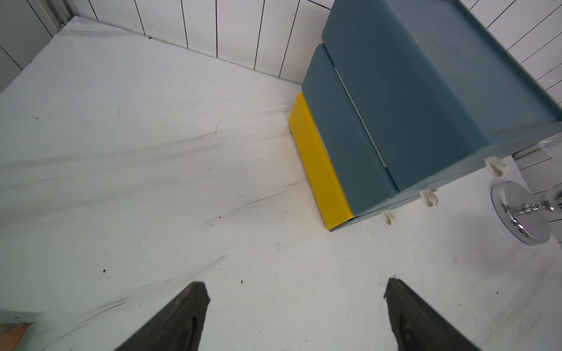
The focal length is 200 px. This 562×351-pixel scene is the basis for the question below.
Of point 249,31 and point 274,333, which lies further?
point 249,31

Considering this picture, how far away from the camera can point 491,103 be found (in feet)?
0.522

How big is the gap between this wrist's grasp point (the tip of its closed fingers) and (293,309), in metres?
0.192

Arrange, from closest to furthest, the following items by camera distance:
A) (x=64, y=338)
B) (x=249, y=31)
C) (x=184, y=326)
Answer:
(x=184, y=326)
(x=64, y=338)
(x=249, y=31)

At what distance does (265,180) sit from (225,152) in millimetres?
76

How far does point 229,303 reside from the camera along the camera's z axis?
234 mm

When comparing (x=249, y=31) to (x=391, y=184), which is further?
(x=249, y=31)

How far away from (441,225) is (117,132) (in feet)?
1.900

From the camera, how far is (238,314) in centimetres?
23.2

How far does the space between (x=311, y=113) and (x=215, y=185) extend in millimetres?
173

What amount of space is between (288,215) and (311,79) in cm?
18.7

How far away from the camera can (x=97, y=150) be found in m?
0.258

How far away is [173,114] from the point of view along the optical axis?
1.031ft

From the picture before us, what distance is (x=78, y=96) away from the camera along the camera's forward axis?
0.281m

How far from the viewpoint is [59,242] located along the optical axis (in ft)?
0.687

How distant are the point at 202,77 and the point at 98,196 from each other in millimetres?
244

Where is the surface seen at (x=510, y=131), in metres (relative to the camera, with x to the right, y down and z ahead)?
(0.167, -0.032, 0.148)

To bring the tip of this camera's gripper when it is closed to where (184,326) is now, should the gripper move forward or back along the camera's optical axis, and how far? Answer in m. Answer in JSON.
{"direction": "back", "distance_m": 0.018}

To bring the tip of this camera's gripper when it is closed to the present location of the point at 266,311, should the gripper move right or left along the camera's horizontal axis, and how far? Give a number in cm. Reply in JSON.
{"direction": "left", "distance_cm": 2.7}

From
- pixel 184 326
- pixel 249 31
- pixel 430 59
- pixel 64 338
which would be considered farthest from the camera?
pixel 249 31

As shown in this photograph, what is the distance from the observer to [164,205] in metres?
0.254

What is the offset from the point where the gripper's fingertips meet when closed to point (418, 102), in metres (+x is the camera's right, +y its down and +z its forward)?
(0.101, -0.104, 0.058)

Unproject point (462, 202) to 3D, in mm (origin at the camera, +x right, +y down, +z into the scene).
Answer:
(392, 54, 443)

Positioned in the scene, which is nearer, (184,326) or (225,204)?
(184,326)

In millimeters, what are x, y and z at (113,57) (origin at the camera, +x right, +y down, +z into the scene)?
(-292, -186, 327)

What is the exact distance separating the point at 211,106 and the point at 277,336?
33.6cm

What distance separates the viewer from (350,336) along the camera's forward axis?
260 mm
